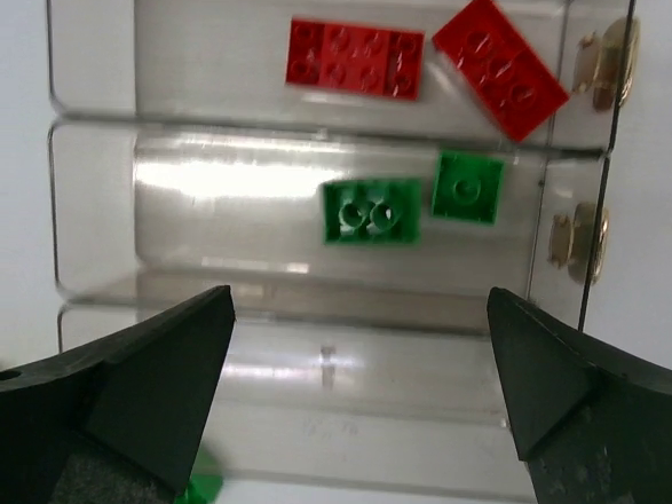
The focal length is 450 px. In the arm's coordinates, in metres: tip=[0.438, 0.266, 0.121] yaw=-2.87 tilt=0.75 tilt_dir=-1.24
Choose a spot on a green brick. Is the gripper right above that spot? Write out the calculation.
Green brick: at (368, 210)
Spot straight below the gripper: (377, 252)
Gap right in the image ~ -0.002 m
Gap up in the image ~ 0.025 m
Image right, in the arm's axes = (cos(yaw), sin(yaw)) = (cos(-2.87), sin(-2.87)) = (-0.963, -0.268)
Image up, in the arm's axes = (-sin(yaw), cos(yaw)) = (0.268, -0.963)
Move = gap right * image right + gap up * image up = -0.002 * (-0.963, -0.268) + 0.025 * (0.268, -0.963) = (0.009, -0.024) m
New position = tip + move = (0.438, 0.266) + (0.009, -0.024) = (0.447, 0.242) m
Length of the move = sqrt(0.009**2 + (-0.024)**2) = 0.026 m
Lined up (within 0.02 m)? 0.026 >= 0.02, so no
